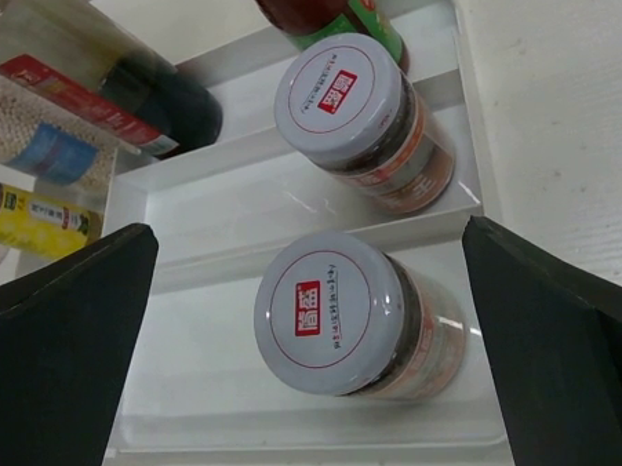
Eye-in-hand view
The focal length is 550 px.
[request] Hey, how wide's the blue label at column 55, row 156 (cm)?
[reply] 4.5 cm
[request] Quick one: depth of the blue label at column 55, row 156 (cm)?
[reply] 39.1 cm
